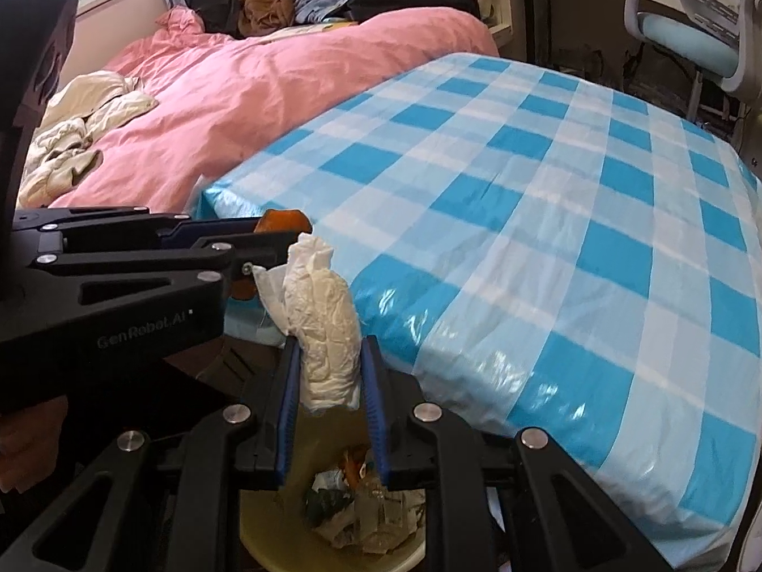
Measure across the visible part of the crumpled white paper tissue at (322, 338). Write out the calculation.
Real span ≈ 6.1 cm
Opposite edges: (288, 253), (350, 408)
Span in the image = √((350 − 288)² + (408 − 253)²) = 167 px
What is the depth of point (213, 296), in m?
0.089
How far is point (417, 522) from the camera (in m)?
0.358
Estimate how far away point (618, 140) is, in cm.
25.4
